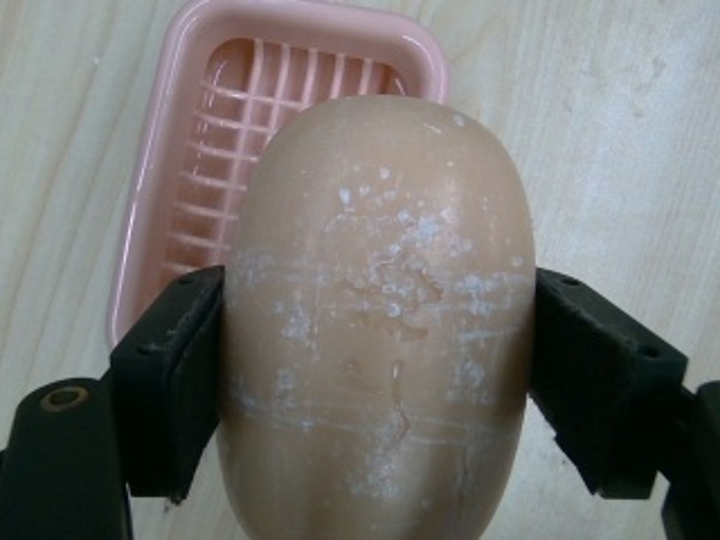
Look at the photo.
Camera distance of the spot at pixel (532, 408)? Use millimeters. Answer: 172 mm.
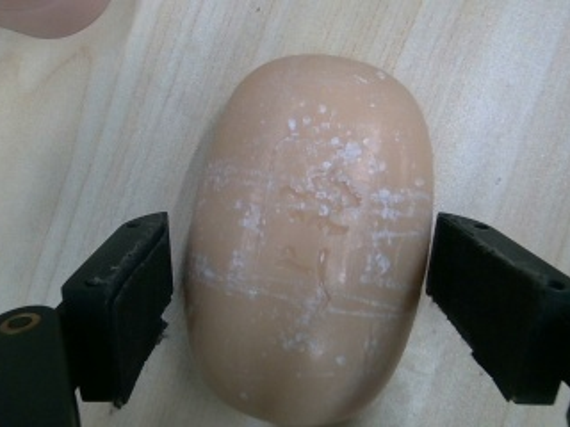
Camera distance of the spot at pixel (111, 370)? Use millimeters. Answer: 64 mm.
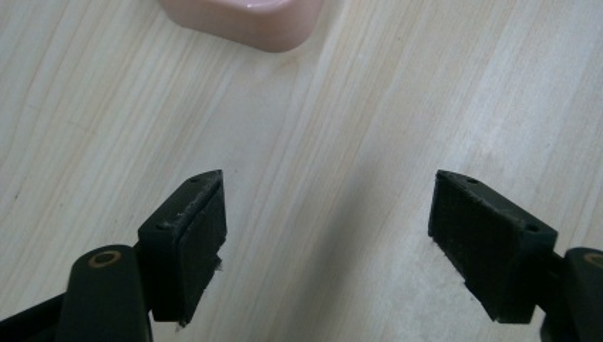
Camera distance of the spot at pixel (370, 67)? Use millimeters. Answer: 154 mm.
